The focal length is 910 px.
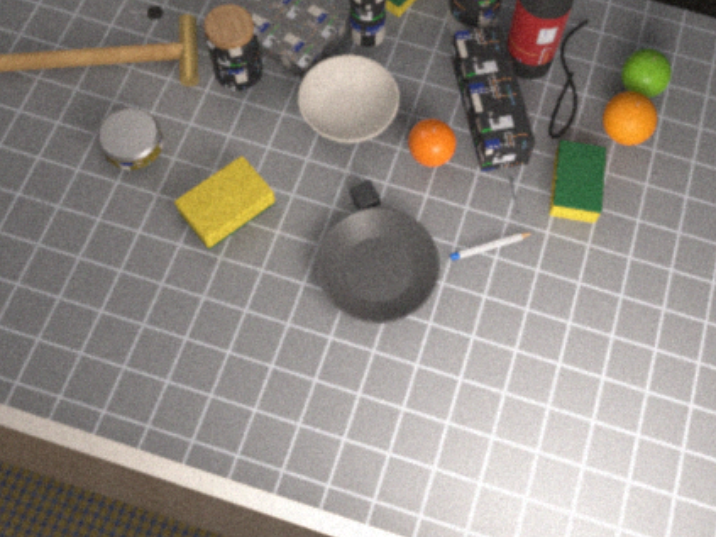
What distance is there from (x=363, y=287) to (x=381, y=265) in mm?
40

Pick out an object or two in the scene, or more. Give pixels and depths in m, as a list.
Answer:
- can (368, 5): 1.257 m
- bottle (544, 2): 1.165 m
- hammer (115, 55): 1.325 m
- box (491, 99): 1.248 m

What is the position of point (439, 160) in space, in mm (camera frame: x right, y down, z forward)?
(113, -150, 1246)

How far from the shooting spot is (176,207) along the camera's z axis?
1.24 meters

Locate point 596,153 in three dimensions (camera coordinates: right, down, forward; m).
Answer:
(0.336, -0.162, 1.250)

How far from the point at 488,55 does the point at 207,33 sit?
394 mm

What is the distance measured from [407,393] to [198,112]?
507 mm

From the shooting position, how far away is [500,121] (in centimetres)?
123.5

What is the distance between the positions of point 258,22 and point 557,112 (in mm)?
464

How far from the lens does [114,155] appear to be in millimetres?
1254

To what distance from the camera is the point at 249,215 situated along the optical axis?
124.0 cm

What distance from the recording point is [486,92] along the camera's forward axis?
4.106 ft

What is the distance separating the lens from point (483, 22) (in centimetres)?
131.5

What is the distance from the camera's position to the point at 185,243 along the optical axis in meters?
1.25

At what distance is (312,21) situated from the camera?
133.4 cm
